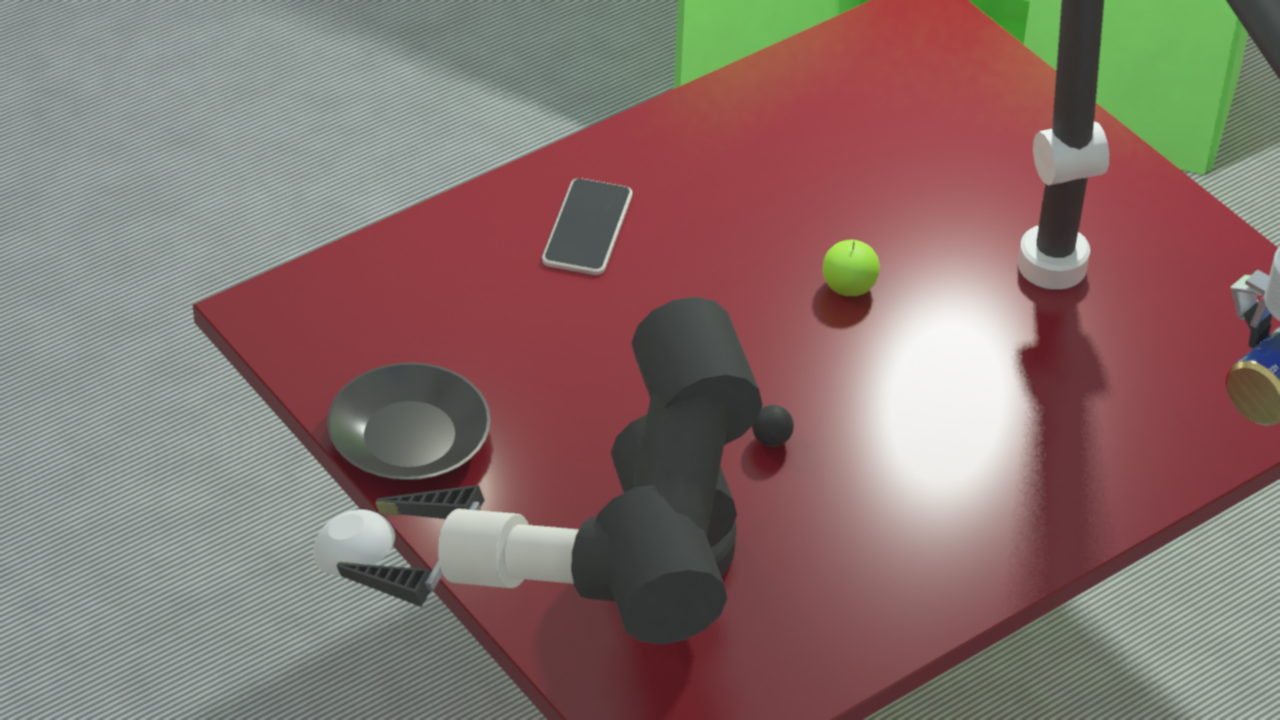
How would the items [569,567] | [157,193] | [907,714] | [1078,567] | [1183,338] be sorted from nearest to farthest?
[569,567] → [1078,567] → [1183,338] → [907,714] → [157,193]

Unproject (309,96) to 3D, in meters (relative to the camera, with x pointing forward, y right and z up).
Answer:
(4.538, -0.476, 0.379)

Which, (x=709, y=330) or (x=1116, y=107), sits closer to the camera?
(x=709, y=330)

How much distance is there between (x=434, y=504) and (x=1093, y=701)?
44.50 inches

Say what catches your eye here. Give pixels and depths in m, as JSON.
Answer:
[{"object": "bowl", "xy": [353, 540], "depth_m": 2.959}, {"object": "ball", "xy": [773, 426], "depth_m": 3.177}]

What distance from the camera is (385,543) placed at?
296.7 cm

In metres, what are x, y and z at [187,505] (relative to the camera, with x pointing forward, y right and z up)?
(3.965, -0.569, -0.183)

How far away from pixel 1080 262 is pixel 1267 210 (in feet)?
3.727

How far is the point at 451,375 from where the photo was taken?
3234 mm

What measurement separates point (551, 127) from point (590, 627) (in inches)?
62.65

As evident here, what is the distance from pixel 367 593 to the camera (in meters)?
3.870

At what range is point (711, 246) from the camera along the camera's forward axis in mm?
3419

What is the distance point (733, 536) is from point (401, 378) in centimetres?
40.4

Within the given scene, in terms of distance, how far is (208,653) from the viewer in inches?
149.41

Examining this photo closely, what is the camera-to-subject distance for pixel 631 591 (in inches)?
109.29

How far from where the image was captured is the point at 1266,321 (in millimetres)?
2888

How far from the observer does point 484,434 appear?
10.413ft

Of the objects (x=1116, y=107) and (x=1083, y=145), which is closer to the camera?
(x=1083, y=145)
